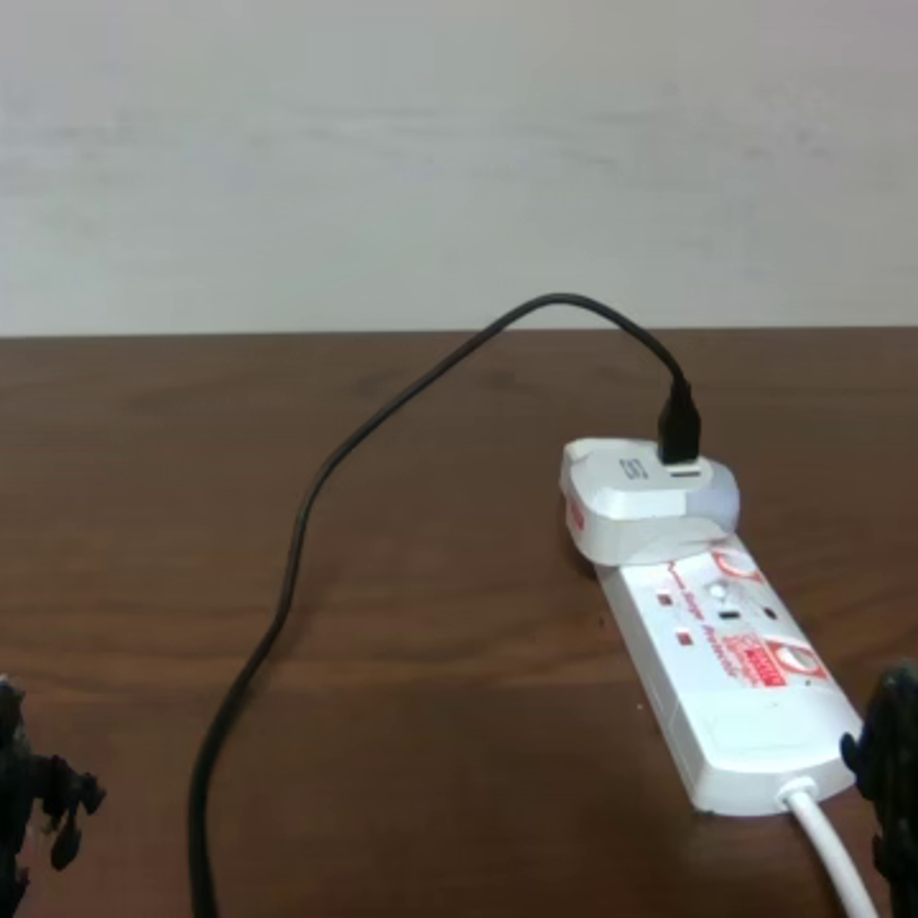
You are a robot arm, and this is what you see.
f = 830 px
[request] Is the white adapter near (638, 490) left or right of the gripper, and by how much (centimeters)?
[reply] right by 8.6cm
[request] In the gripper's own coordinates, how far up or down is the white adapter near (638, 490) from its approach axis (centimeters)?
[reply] down by 8.4cm
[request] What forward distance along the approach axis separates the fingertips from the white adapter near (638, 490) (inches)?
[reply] 9.2in
